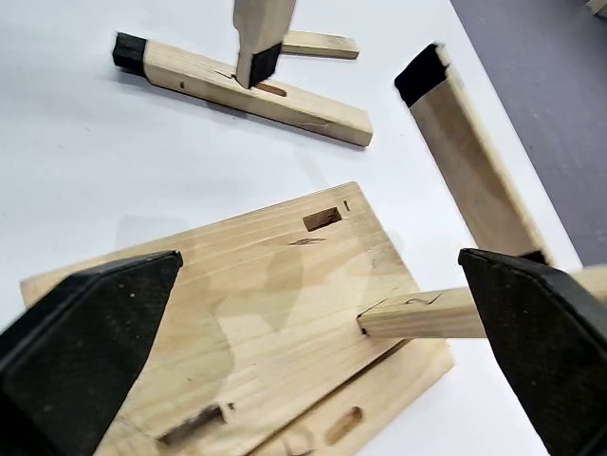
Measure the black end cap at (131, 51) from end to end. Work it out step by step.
True size ≈ 3.1 cm
Edge pixels: (127, 69), (135, 36)
Apparent size = sqrt((135 - 127)^2 + (69 - 36)^2) = 34 px
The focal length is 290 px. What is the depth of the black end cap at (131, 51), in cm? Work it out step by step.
Distance = focal length * true size / apparent size = 290 * 3.1 / 34 = 26.4 cm
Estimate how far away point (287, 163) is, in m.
0.289
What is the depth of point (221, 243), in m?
0.211
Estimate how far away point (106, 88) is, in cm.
25.6
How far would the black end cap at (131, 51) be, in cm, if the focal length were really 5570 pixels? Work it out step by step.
Distance = focal length * true size / apparent size = 5570 * 3.1 / 34 = 507.9 cm
